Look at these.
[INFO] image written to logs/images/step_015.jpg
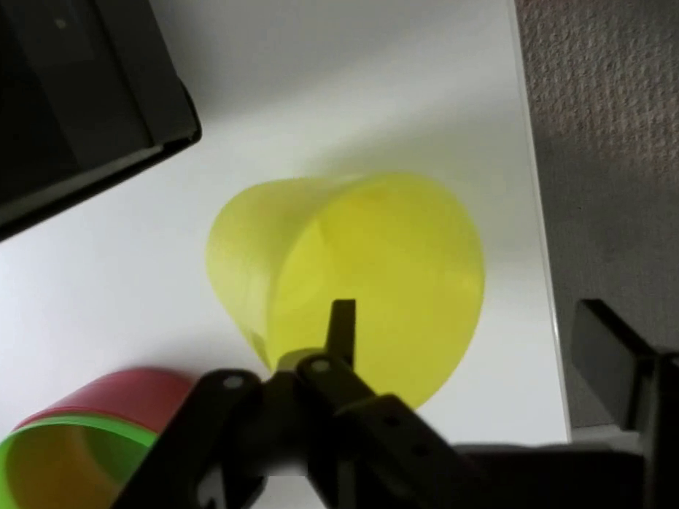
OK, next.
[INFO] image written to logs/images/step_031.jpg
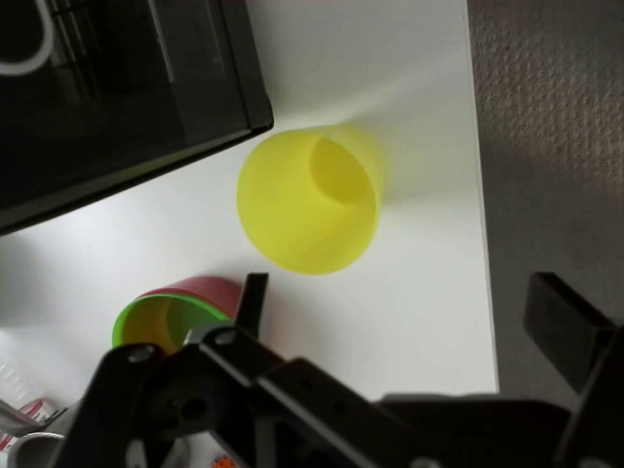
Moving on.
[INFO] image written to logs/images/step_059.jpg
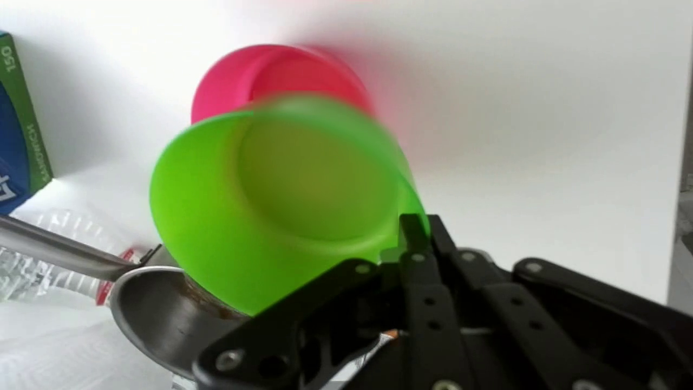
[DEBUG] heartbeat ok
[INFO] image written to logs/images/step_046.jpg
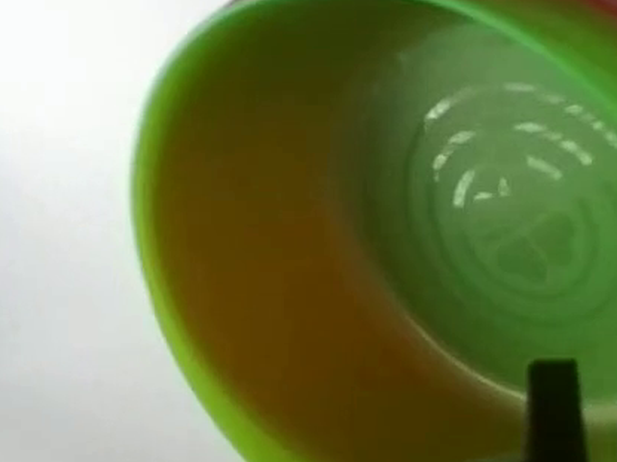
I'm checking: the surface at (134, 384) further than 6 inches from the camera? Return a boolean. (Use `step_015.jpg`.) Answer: True
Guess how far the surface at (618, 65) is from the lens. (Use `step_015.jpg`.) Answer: Approximately 33.0 inches
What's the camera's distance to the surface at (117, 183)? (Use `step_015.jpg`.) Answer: Approximately 7.0 inches
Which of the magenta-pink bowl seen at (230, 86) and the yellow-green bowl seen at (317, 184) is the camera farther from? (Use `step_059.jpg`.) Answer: The magenta-pink bowl
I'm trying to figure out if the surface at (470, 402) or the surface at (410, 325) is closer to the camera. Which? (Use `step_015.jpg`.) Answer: The surface at (410, 325)
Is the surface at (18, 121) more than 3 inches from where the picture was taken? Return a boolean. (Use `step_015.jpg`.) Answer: True
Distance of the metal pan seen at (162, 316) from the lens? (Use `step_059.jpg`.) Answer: Approximately 14.2 inches
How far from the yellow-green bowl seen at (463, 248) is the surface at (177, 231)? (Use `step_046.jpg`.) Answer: Approximately 2.4 inches
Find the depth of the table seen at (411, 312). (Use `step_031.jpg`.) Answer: Approximately 13.3 inches
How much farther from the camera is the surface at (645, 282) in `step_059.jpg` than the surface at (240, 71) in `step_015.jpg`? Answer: 3.8 inches
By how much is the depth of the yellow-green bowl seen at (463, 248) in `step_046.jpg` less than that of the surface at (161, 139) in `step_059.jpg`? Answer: 3.0 inches
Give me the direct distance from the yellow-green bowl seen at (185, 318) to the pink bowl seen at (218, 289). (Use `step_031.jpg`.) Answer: Approximately 2.6 inches
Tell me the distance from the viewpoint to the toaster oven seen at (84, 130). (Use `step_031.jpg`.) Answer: Approximately 7.1 inches
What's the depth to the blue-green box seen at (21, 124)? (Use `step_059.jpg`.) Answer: Approximately 12.2 inches
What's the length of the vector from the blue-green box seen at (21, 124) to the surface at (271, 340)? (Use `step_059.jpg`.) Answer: Approximately 13.2 inches
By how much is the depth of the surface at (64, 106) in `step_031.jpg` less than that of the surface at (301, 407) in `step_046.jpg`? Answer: 2.4 inches
